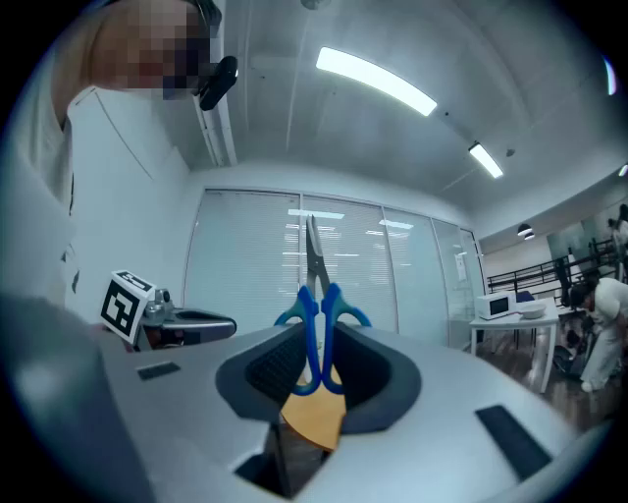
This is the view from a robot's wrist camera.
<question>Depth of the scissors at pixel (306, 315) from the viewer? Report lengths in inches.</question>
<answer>~4.2 inches</answer>
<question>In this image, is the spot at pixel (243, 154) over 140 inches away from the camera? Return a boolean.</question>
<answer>False</answer>
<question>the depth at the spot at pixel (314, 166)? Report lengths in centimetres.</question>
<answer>~177.6 centimetres</answer>
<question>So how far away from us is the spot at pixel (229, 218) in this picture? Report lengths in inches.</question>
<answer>~52.3 inches</answer>
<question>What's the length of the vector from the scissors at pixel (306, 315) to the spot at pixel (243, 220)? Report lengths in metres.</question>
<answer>~1.488 metres</answer>
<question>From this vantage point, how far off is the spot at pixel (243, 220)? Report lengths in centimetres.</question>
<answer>~136.1 centimetres</answer>
